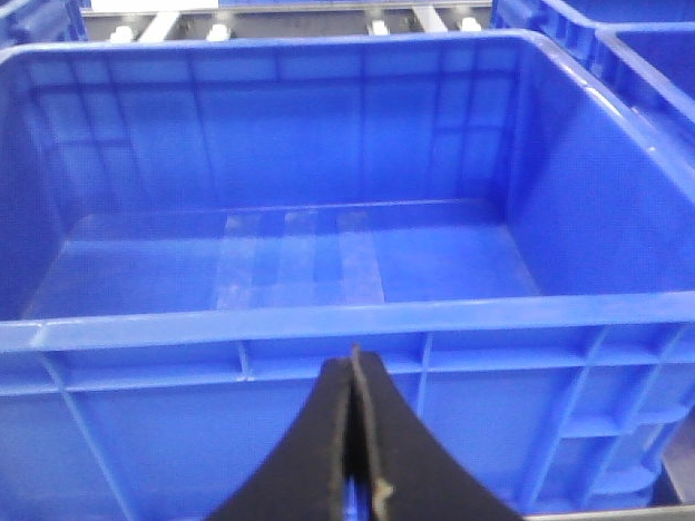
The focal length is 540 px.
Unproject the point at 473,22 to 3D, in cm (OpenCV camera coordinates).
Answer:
(21.3, -40.1, 91.6)

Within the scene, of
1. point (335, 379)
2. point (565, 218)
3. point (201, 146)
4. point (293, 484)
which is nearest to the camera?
point (293, 484)

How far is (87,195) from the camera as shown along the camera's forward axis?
0.483 meters

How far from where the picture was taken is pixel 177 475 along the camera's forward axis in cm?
24.7

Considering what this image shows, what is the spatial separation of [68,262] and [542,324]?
0.397 meters

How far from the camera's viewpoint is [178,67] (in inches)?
16.53

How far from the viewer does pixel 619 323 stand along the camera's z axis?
18.4 centimetres

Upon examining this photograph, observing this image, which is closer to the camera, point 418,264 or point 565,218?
point 565,218

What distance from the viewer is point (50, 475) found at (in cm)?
24.0

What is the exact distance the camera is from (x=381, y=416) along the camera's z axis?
0.088 metres

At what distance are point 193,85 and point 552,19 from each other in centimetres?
31.8

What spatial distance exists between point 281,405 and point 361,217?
28.7 cm

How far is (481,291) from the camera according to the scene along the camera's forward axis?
0.416 m

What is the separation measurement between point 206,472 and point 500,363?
0.139m

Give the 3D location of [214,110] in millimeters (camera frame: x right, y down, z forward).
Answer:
(-108, -121, 441)

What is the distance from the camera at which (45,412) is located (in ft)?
0.688

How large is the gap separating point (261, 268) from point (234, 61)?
162 mm

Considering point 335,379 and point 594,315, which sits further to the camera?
point 594,315

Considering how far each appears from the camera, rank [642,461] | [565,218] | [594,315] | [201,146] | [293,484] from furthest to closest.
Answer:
[201,146]
[565,218]
[642,461]
[594,315]
[293,484]

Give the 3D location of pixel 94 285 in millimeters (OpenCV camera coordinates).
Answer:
(-197, 19, 428)

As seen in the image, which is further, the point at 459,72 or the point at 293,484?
the point at 459,72

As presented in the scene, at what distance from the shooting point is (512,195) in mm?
456

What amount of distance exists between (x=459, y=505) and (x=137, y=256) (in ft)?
1.421
